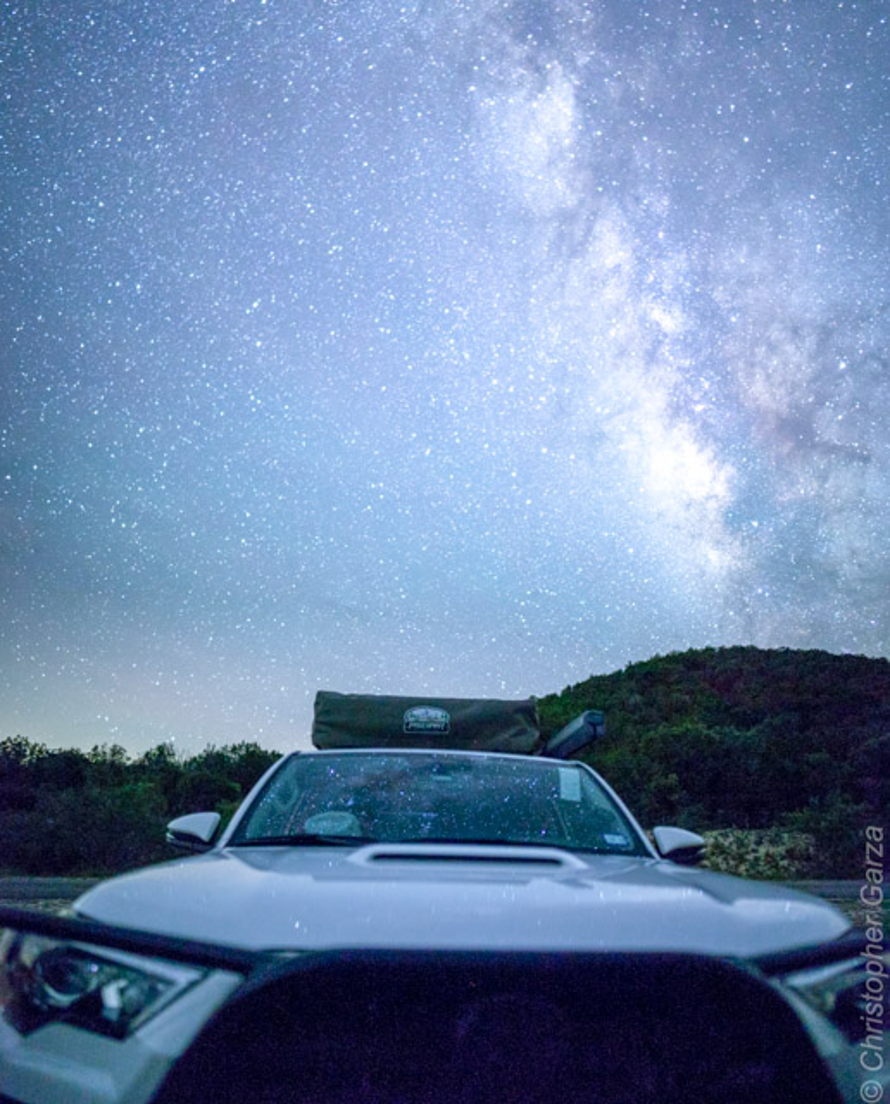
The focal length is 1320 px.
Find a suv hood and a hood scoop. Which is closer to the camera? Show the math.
Suv hood: pixel (461, 899), depth ≈ 312.5 cm
Hood scoop: pixel (466, 854), depth ≈ 374.4 cm
Comparison: 312.5 < 374.4
Answer: suv hood
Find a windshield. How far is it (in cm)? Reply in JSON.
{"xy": [435, 804], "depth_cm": 475.2}
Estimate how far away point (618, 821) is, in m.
4.683
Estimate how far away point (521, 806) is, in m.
4.791
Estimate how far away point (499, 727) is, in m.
6.569
